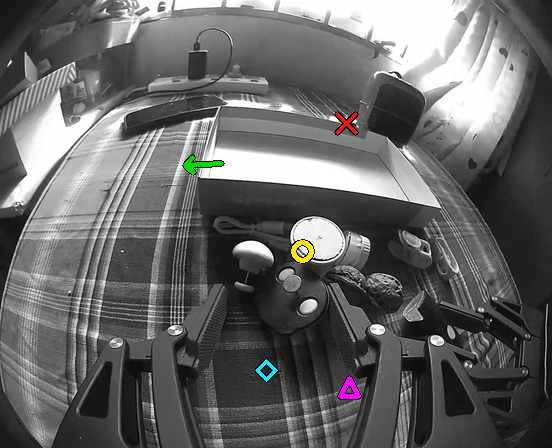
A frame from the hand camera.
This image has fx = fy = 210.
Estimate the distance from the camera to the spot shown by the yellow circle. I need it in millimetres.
About 120 mm.
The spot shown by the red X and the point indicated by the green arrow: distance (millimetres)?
About 318 mm.
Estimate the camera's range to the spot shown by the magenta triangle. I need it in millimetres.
About 101 mm.
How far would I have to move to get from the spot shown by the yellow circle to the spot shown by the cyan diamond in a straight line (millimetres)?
About 73 mm.
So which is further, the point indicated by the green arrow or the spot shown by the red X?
The spot shown by the red X.
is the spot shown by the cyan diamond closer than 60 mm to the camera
No.
